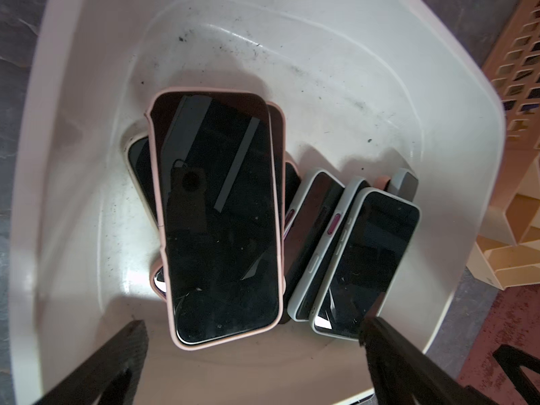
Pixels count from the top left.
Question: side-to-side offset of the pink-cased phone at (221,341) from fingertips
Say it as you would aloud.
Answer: Twenty-three millimetres left.

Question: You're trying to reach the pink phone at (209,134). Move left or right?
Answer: Left.

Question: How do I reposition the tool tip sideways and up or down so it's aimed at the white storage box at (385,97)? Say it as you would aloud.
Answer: One hundred thirty-one millimetres right; seventy-one millimetres up.

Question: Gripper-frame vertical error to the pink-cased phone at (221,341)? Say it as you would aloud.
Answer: Fifty-five millimetres down.

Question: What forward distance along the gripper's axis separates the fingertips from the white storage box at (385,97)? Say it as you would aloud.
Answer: One hundred eighty-seven millimetres.

